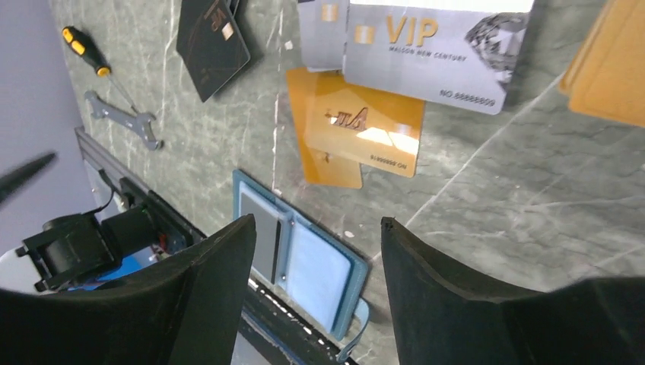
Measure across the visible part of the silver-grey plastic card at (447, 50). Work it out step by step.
True size ≈ 8.6 cm
Edge pixels: (346, 41), (517, 57)
Size in pixels = √((517 - 346)² + (57 - 41)²) = 172 px
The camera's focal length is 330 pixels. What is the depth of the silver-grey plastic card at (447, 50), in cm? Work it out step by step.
Depth = focal length · true size / size in pixels = 330 · 8.6 / 172 = 16.5 cm
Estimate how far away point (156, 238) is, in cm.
48.7
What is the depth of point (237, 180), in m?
0.316
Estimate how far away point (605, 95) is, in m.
0.118
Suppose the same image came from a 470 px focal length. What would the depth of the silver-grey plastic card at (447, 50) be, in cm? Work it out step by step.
Depth = focal length · true size / size in pixels = 470 · 8.6 / 172 = 23.5 cm
